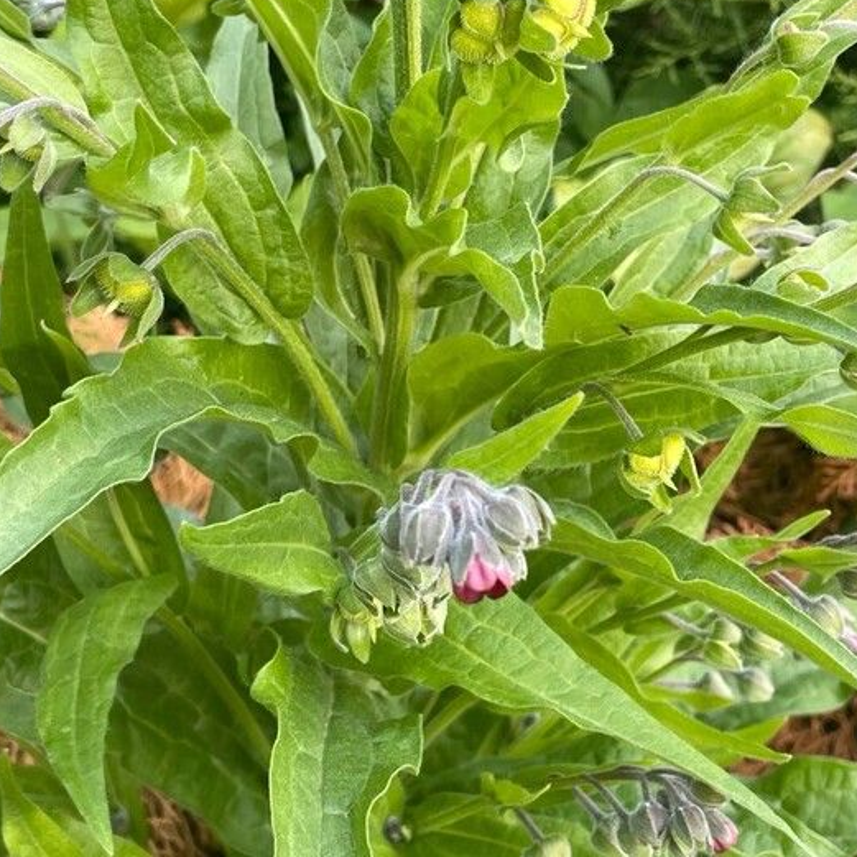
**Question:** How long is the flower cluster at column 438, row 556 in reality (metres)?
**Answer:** 0.037

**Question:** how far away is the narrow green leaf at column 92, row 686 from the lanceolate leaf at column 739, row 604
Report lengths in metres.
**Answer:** 0.108

